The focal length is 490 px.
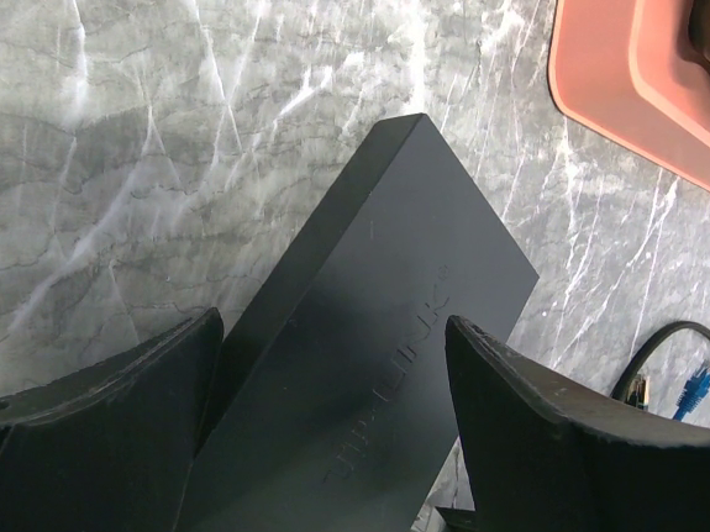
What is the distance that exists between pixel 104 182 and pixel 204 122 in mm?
34

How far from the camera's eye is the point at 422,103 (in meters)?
0.196

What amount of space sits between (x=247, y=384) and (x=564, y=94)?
0.216m

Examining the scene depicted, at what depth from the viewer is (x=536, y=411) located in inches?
3.03

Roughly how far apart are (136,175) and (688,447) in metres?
0.135

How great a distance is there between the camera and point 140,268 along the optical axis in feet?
0.450

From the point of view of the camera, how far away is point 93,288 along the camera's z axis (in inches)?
5.14

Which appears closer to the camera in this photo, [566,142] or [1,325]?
[1,325]

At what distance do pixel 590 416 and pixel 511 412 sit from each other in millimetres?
17

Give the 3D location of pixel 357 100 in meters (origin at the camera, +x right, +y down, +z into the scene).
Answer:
(0.001, -0.060, 0.177)

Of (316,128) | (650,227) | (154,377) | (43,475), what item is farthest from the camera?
(650,227)

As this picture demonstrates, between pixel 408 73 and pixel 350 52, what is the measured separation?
0.029 metres

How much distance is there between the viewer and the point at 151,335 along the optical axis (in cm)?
14.1

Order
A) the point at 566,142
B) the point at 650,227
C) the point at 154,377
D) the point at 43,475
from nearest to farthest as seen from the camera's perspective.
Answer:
the point at 43,475
the point at 154,377
the point at 566,142
the point at 650,227

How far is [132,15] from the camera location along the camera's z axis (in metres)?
0.129

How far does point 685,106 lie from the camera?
0.314m

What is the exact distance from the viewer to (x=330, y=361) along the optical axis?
0.487ft

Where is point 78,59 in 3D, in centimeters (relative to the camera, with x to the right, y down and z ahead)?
(-7.1, -5.3, 12.2)

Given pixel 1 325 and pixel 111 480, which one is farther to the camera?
pixel 1 325

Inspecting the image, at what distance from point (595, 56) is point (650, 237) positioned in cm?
16.9

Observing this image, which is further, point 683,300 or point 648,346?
point 683,300

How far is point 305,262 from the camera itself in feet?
0.496

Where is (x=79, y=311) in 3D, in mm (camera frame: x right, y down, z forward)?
(-75, 12, 129)
